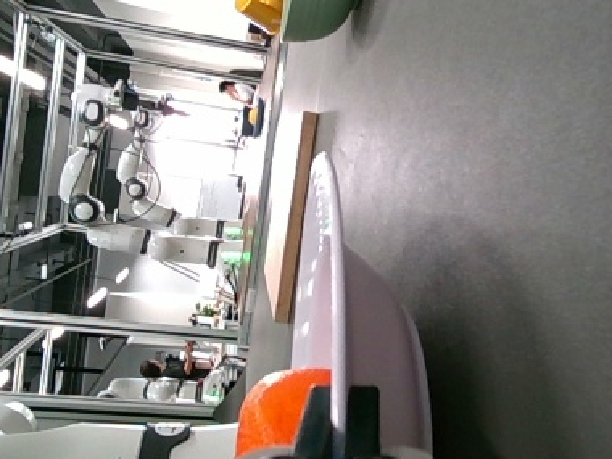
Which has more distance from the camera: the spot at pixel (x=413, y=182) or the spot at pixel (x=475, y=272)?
I'd go with the spot at pixel (x=413, y=182).
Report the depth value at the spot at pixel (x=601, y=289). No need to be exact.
Depth: 13 cm.
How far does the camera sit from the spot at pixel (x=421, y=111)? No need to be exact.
The camera is 28 cm from the spot at pixel (x=421, y=111).
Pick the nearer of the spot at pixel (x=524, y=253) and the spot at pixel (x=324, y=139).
The spot at pixel (x=524, y=253) is nearer the lens.
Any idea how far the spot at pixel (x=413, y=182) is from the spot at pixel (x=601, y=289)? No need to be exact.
Just about 16 cm.
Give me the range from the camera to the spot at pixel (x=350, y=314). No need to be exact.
Depth: 17 cm.
